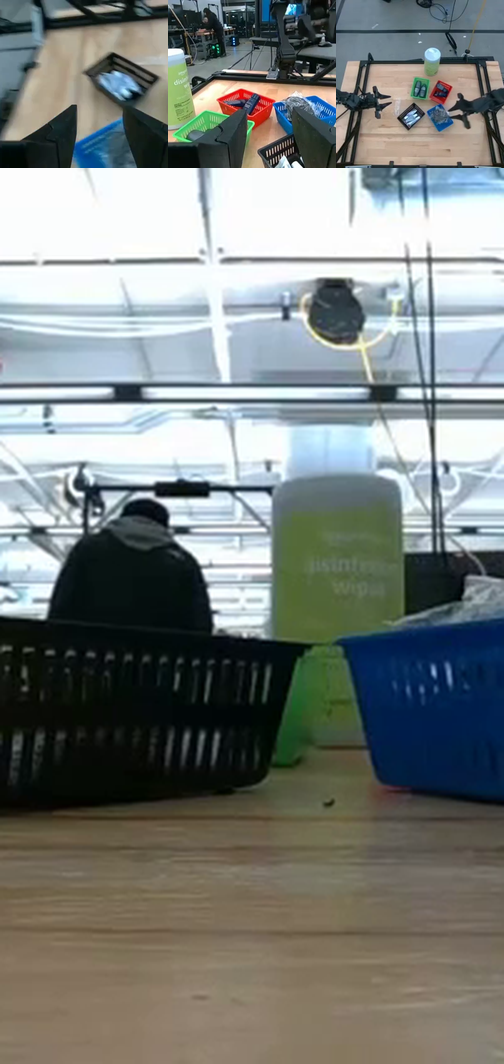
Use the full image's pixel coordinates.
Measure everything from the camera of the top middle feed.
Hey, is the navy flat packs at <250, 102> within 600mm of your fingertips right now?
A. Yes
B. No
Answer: A
